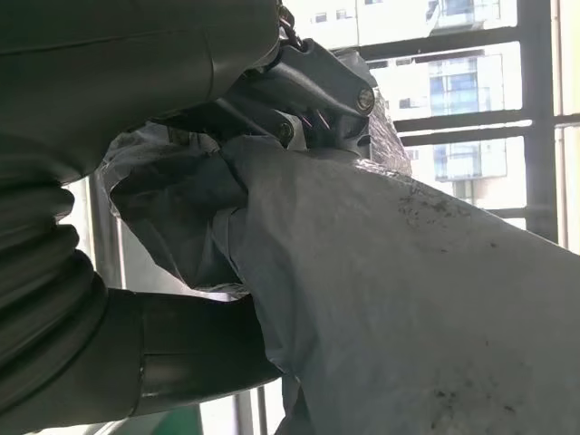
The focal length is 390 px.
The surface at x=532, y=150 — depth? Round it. 8 feet
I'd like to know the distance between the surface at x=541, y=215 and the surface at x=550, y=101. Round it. 2 feet
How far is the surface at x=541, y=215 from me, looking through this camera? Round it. 8 feet
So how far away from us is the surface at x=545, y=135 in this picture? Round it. 8 feet
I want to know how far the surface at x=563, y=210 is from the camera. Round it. 8 feet
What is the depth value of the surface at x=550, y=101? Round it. 8 feet
